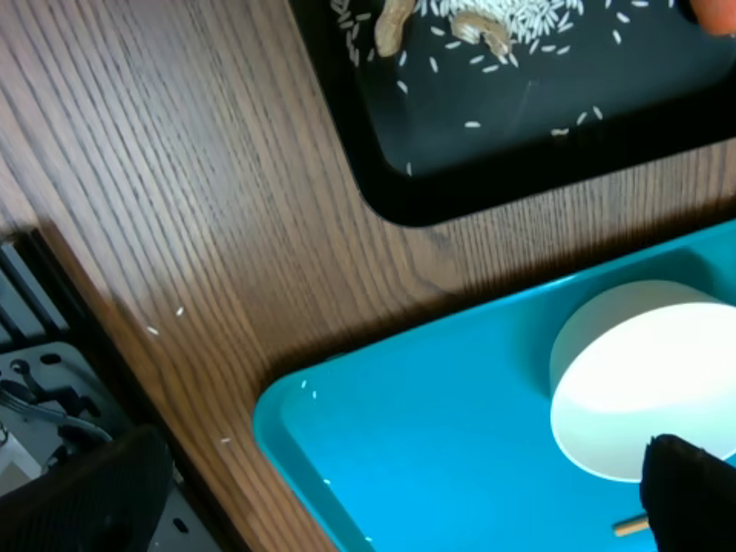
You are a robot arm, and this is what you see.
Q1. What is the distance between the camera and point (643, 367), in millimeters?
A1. 282 millimeters.

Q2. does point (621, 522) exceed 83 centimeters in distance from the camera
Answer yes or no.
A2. No.

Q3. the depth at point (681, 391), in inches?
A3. 11.2 inches.

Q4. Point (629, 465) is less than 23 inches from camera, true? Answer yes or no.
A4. Yes.

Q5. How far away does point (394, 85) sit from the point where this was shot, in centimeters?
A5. 22.0 centimeters.

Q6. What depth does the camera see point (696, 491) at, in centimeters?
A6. 7.4 centimeters.

